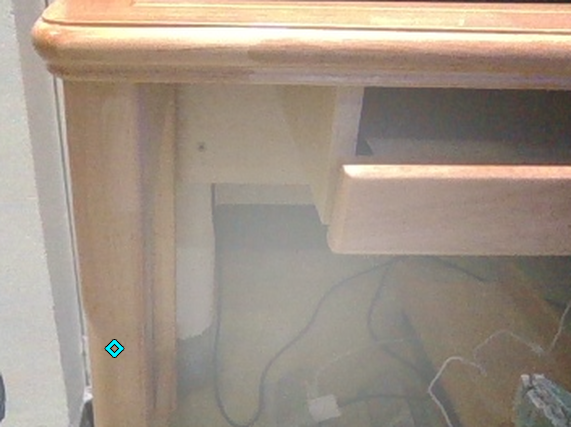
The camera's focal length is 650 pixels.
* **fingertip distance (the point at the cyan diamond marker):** 12.4 in.
